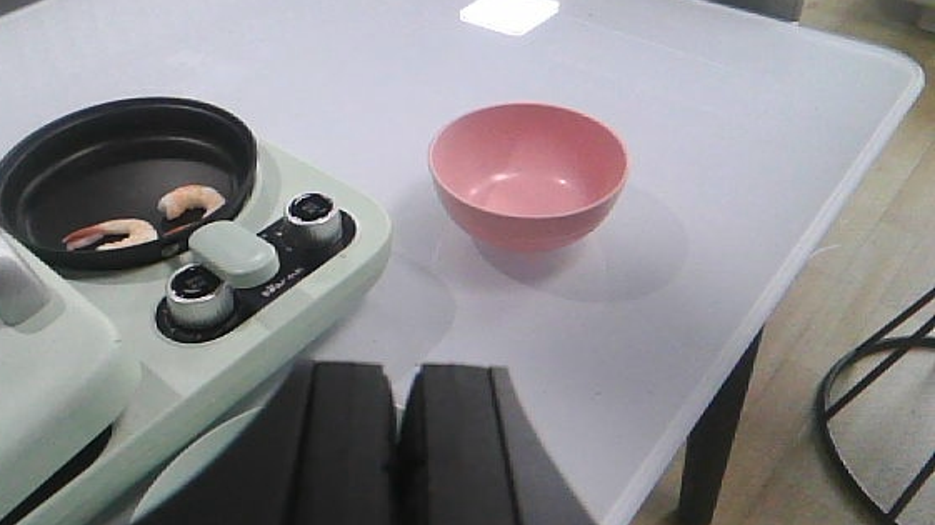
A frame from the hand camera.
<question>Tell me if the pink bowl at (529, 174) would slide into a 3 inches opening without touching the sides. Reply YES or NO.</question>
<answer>NO</answer>
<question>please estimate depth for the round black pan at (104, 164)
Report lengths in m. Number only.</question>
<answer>0.575</answer>
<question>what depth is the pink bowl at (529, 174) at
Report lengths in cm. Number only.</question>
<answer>60.7</answer>
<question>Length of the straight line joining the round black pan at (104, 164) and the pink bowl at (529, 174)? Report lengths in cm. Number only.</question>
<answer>30.5</answer>
